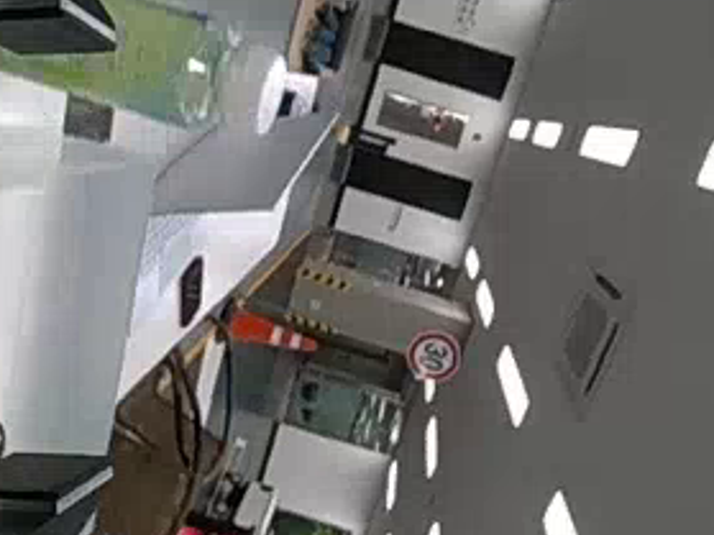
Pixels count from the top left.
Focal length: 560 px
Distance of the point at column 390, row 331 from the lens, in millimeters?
Approximately 8297 millimeters.
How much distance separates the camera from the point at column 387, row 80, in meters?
The point at column 387, row 80 sits about 10.264 meters away.
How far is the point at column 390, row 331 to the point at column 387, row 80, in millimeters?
They're about 4873 millimeters apart.
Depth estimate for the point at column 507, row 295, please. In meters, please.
About 6.678 meters.
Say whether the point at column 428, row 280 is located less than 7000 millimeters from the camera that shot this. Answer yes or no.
no
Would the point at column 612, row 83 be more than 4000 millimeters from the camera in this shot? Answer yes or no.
yes
